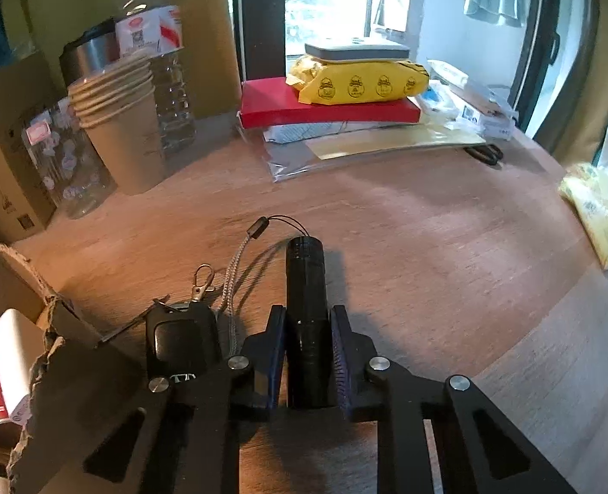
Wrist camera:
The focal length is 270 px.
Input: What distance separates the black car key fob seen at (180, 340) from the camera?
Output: 10.1 centimetres
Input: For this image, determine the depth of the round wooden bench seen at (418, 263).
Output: 15.1 centimetres
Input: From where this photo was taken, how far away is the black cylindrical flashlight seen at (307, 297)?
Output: 12.0 centimetres
